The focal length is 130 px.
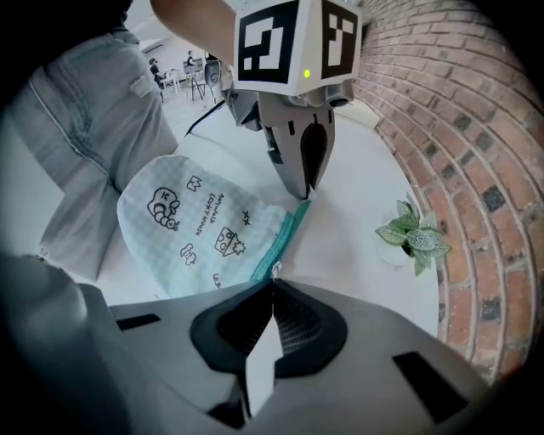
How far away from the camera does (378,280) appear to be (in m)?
0.134

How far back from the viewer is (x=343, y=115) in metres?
0.417

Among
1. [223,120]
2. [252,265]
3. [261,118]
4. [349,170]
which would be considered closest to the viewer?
[261,118]

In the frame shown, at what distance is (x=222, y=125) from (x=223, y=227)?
311mm

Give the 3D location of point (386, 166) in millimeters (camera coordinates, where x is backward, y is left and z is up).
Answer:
(-278, -317, 141)

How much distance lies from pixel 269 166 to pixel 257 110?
120mm

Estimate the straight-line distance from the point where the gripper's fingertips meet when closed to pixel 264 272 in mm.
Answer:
16

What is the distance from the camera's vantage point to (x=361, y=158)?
0.267 meters

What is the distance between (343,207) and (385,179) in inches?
7.32

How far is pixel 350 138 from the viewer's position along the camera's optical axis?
317 millimetres

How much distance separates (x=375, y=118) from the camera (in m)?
0.396

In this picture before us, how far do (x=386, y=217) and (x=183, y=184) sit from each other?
1.004ft

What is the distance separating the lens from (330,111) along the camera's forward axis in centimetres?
11.7

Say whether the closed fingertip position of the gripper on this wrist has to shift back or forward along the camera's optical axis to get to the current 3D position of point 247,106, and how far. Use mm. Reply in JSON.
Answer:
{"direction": "back", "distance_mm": 19}

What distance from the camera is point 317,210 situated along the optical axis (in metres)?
0.174

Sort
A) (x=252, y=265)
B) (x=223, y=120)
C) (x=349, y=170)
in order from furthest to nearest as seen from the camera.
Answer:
(x=223, y=120), (x=349, y=170), (x=252, y=265)

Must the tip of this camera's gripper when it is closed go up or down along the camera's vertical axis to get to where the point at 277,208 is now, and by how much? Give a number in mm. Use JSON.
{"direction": "up", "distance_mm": 62}

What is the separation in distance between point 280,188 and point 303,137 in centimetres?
8.5

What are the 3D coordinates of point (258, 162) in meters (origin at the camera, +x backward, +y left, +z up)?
(-0.216, 0.025, 0.095)

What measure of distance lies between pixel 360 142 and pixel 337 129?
82mm

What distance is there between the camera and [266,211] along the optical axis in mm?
142

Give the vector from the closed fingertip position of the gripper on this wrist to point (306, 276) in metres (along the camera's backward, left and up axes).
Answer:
(-0.025, -0.044, -0.013)

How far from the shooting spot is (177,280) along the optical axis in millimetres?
97

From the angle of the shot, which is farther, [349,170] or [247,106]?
[349,170]

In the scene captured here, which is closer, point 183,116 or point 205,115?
point 205,115

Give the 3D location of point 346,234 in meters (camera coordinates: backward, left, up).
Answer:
(-0.161, -0.100, -0.026)
